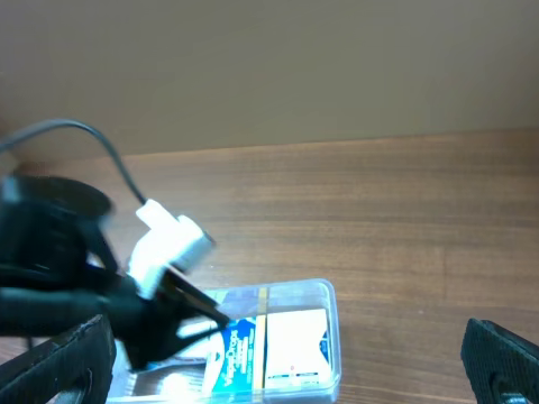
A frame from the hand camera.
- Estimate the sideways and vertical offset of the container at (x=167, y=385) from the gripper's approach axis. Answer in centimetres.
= left 16.7 and down 33.4
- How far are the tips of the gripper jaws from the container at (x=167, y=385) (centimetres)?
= 44.8
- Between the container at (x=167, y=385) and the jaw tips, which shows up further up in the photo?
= the jaw tips
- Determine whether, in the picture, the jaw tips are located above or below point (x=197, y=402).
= above
